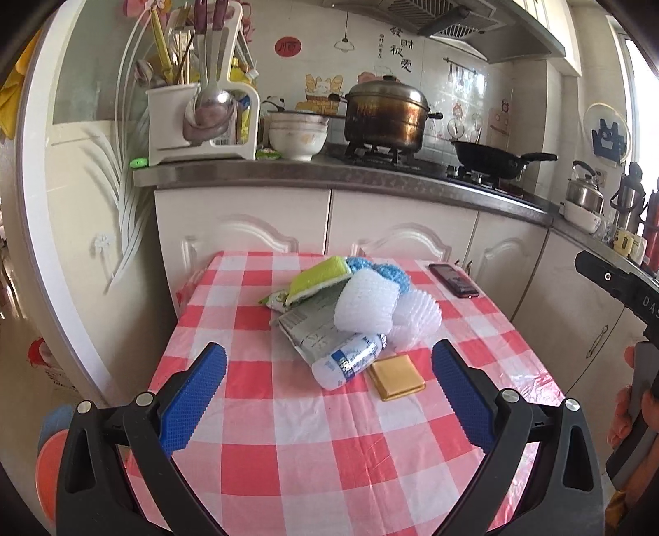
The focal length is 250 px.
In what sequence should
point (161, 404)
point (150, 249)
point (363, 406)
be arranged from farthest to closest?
1. point (150, 249)
2. point (363, 406)
3. point (161, 404)

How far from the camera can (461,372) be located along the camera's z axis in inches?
3.39

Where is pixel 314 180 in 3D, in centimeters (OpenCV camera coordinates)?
(-3.3, -18.4, 48.3)

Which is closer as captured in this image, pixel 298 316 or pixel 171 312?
pixel 298 316

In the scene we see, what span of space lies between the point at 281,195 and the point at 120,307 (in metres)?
0.471

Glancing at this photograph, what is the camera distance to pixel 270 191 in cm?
50.1

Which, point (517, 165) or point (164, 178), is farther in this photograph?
point (517, 165)

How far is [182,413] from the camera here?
68 millimetres

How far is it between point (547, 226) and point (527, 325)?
39.8 centimetres

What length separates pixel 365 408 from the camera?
254 millimetres

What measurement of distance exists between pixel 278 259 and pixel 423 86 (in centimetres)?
100.5

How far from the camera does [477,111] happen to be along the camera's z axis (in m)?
0.922

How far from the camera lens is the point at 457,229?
24.38 inches

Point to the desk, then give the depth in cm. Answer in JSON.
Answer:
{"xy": [288, 454], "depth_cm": 19.8}

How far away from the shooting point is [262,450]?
196 millimetres

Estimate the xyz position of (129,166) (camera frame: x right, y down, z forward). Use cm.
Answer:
(-46.3, -24.2, 40.6)

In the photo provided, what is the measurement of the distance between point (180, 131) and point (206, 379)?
468 millimetres

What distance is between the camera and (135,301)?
0.512 metres
